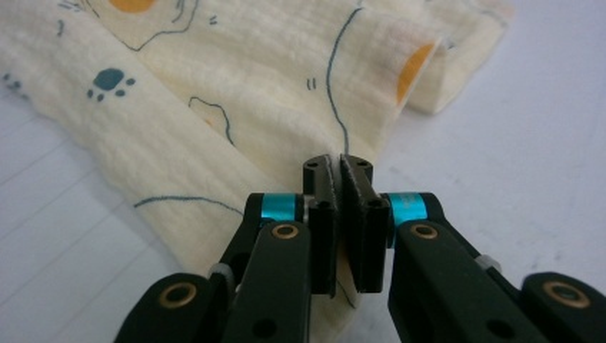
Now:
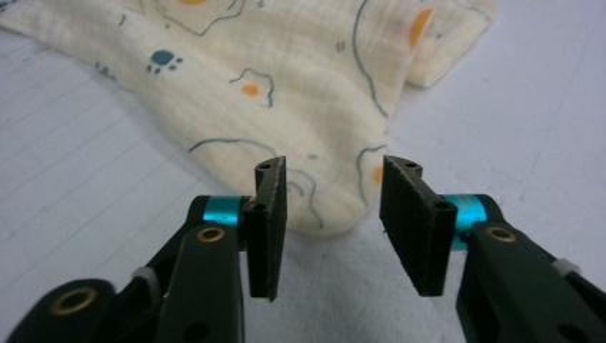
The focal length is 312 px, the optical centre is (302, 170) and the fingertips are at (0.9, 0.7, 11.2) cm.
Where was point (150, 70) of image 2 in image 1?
[92, 95]
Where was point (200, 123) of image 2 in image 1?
[150, 172]
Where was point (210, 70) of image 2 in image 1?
[168, 98]
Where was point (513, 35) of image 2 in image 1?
[532, 45]
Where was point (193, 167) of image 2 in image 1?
[142, 227]
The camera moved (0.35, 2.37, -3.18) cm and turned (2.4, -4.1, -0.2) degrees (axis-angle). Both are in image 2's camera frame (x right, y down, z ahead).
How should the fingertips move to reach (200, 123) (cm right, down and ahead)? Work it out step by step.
Match in image 1: (150, 172)
Lens distortion: small
With the camera's turn undone = (150, 172) rotated by (-2.4, 4.1, 0.2) degrees = (177, 184)
Parallax in y = 184 - 123 = 61 px
Pixels from centre = 184 - 170 = 14 px
Depth = (focal length · move down - pixels from centre · move ahead) / parallax = (312 · 2.37 - 14 · (-3.18)) / 61 = (739.44 - (-44.52)) / 61 = 783.96 / 61 = 12.9 cm
Right of the camera = (x - centre x) · depth / focal length = (200 - 302) · 12.9 / 312 = -4.2 cm
Down from the camera = (y - centre y) · depth / focal length = (123 - 170) · 12.9 / 312 = -1.9 cm
From the fingertips = (right, down, depth) - fingertips = (-4.2, -1.9, 12.9) - (0.9, 0.7, 11.2) = (-5.1, -2.6, 1.7) cm
Between the fingers? no
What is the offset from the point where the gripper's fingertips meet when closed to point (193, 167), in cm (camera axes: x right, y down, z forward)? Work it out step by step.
Match in image 1: (142, 227)
Lens distortion: small
With the camera's turn undone = (142, 227) rotated by (-2.4, 4.1, 0.2) degrees = (168, 238)
Parallax in y = 238 - 167 = 71 px
Pixels from centre = 238 - 170 = 68 px
Depth = (focal length · move down - pixels from centre · move ahead) / parallax = (312 · 2.37 - 68 · (-3.18)) / 71 = (739.44 - (-216.24)) / 71 = 955.68 / 71 = 13.5 cm
Right of the camera = (x - centre x) · depth / focal length = (193 - 302) · 13.5 / 312 = -4.7 cm
Down from the camera = (y - centre y) · depth / focal length = (167 - 170) · 13.5 / 312 = -0.1 cm
From the fingertips = (right, down, depth) - fingertips = (-4.7, -0.1, 13.5) - (0.9, 0.7, 11.2) = (-5.6, -0.8, 2.3) cm
Between the fingers? no
